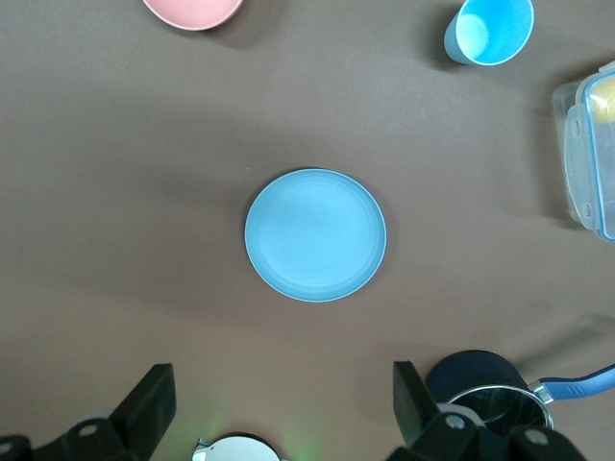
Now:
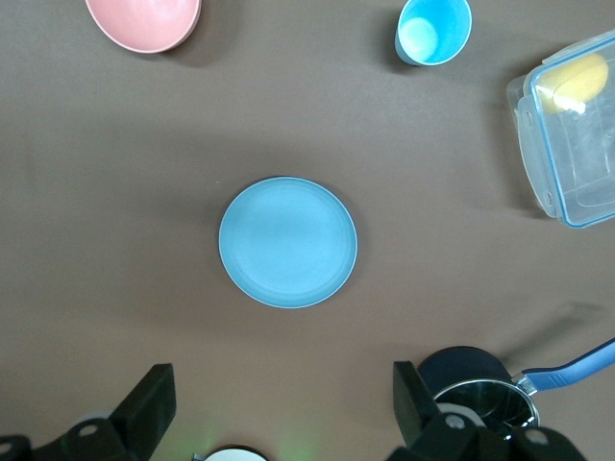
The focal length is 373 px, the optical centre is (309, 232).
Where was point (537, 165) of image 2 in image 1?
[580, 176]
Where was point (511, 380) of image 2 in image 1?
[528, 388]
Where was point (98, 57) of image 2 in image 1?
[134, 30]
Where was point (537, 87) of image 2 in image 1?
[591, 96]
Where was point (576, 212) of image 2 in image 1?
[611, 226]
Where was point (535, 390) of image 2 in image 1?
[551, 399]
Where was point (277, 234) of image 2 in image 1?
[304, 226]
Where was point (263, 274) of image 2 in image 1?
[287, 265]
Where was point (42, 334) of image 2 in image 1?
[55, 311]
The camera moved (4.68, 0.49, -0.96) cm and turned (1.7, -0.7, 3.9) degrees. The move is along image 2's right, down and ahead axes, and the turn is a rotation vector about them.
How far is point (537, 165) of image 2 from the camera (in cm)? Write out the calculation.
Match in image 1: (580, 176)
Lens distortion: small
With the camera's turn undone = (580, 176) rotated by (-1.7, 0.7, -3.9) degrees = (582, 168)
Shift in x = 582 − 537 = 45 px
Pixels from centre = 582 − 309 = 273 px
Depth = (focal length × move right − pixels from centre × move ahead) / shift = (373 × 4.68 − 273 × (-0.96)) / 45 = (1745.64 − (-262.08)) / 45 = 2007.72 / 45 = 44.6 cm
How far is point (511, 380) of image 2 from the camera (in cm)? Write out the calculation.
Match in image 1: (528, 388)
Lens distortion: small
With the camera's turn undone = (528, 388) rotated by (-1.7, 0.7, -3.9) degrees = (548, 387)
Shift in x = 548 − 511 = 37 px
Pixels from centre = 548 − 309 = 239 px
Depth = (focal length × move right − pixels from centre × move ahead) / shift = (373 × 4.68 − 239 × (-0.96)) / 37 = (1745.64 − (-229.44)) / 37 = 1975.08 / 37 = 53.4 cm
